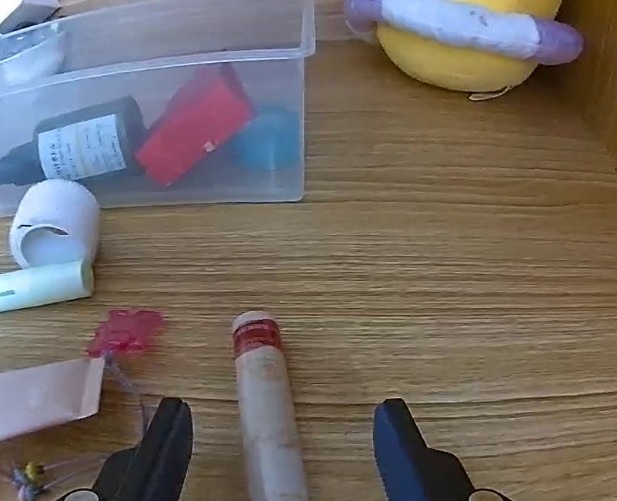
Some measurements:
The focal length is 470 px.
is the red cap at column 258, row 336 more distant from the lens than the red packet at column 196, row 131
no

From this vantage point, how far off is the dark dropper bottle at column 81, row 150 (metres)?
approx. 0.196 m

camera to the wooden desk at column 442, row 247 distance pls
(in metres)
approx. 0.192 m

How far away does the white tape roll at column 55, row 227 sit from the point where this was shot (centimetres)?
approx. 16.4 cm

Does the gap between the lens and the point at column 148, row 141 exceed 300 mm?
no

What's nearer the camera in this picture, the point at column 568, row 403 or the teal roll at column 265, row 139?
the point at column 568, row 403

